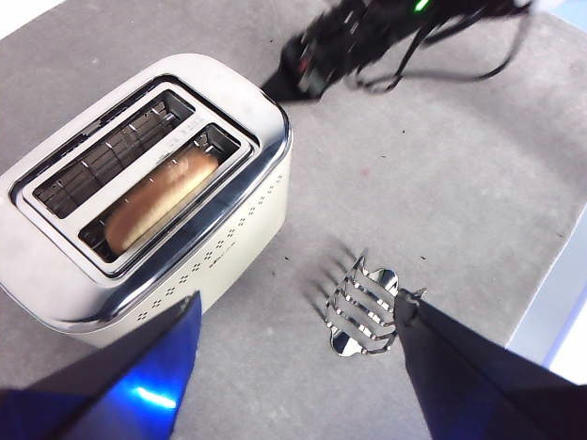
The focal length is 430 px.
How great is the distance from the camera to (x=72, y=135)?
1.173 ft

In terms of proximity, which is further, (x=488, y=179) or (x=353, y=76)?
(x=353, y=76)

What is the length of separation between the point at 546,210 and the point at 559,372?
7.90 inches

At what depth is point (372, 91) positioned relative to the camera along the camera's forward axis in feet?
2.033

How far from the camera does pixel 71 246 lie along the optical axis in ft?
1.037

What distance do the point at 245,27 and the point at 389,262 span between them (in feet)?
1.375

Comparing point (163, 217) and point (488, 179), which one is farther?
point (488, 179)

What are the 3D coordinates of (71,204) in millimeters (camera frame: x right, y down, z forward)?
(-186, -13, 362)

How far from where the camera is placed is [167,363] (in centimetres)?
8.9

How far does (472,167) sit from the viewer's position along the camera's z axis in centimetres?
57.2

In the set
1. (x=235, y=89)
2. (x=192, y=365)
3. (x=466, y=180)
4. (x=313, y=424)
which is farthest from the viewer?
(x=466, y=180)

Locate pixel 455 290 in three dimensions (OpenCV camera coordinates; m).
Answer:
(0.191, 0.084, 0.502)

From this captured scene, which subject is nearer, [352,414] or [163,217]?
[352,414]

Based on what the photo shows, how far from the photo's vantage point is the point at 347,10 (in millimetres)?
496

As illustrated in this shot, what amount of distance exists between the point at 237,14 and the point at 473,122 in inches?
15.39

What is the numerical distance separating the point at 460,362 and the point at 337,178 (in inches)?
19.34

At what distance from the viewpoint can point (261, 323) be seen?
1.569ft

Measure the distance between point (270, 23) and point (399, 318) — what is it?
645 mm

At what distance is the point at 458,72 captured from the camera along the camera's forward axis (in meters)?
0.639

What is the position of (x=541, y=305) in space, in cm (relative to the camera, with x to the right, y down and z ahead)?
(29.2, 10.1, 50.3)

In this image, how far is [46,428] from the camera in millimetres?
53

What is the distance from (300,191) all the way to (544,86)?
1.334ft

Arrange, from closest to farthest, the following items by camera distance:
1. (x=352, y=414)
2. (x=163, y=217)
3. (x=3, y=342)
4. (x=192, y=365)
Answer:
(x=352, y=414) < (x=192, y=365) < (x=163, y=217) < (x=3, y=342)
